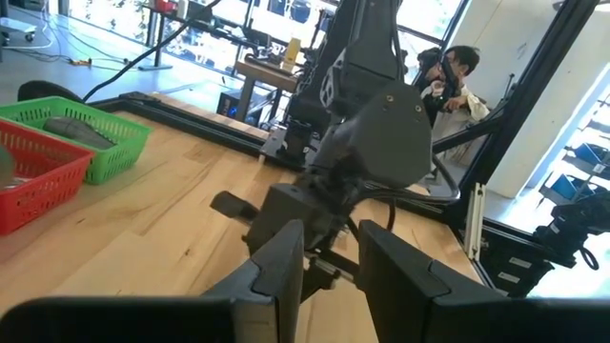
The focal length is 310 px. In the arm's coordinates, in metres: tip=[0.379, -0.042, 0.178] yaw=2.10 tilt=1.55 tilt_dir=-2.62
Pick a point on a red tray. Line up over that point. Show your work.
Red tray: pixel (39, 149)
Going straight down, the gripper lands: below the picture
Error right in the picture ≈ -0.292 m
Error up in the picture ≈ 0.244 m
Picture right, in the arm's axes = (cos(yaw), sin(yaw)) = (cos(2.10), sin(2.10)) = (-0.505, 0.863)
Picture up, in the arm's axes = (-sin(yaw), cos(yaw)) = (-0.863, -0.505)
Move = error right × picture right + error up × picture up = -0.292 × (-0.505, 0.863) + 0.244 × (-0.863, -0.505) = (-0.063, -0.375) m
Goal = tip + move = (0.379, -0.042) + (-0.063, -0.375) = (0.316, -0.417) m
Distance to move = √((-0.063)² + (-0.375)²) = 0.380 m
Lined up before moving (within 0.02 m)? 0.380 ≥ 0.02, so no
